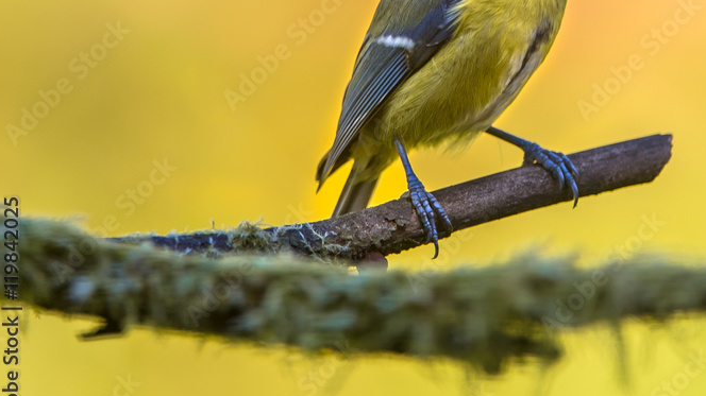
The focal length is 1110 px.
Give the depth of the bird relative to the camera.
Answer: approximately 29.5 cm
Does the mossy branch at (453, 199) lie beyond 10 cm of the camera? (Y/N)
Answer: Y
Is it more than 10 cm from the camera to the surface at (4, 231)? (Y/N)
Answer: Y
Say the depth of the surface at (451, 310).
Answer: approximately 16.6 cm
